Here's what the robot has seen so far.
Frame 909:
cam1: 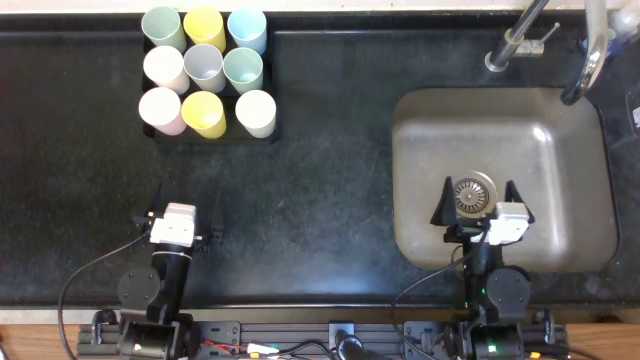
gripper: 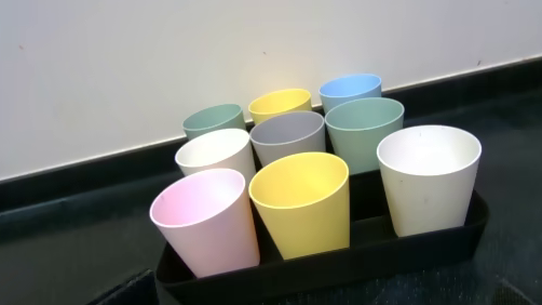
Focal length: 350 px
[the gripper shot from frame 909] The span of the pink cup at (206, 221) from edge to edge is 7 centimeters.
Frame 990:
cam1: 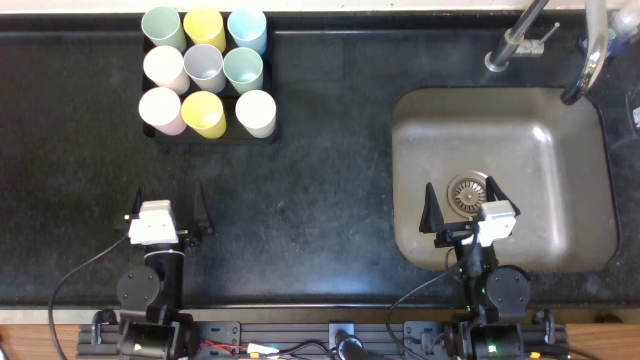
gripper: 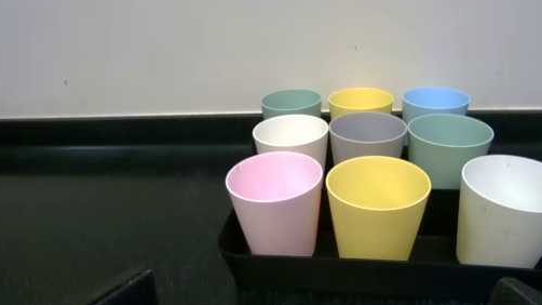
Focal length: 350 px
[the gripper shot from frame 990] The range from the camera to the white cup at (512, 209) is 23 centimeters.
